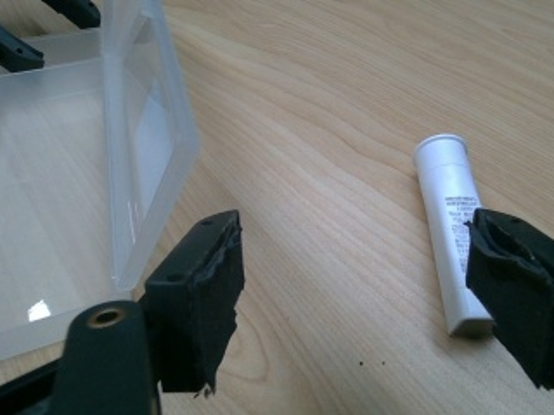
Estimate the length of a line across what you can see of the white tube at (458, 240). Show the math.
True size ~ 8.9 cm
Opposite edges: (438, 136), (477, 336)
Size in the image = sqrt((477 - 438)**2 + (336 - 136)**2) = 204 px
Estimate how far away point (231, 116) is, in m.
0.22
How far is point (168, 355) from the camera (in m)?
0.07
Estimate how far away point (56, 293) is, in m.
0.15
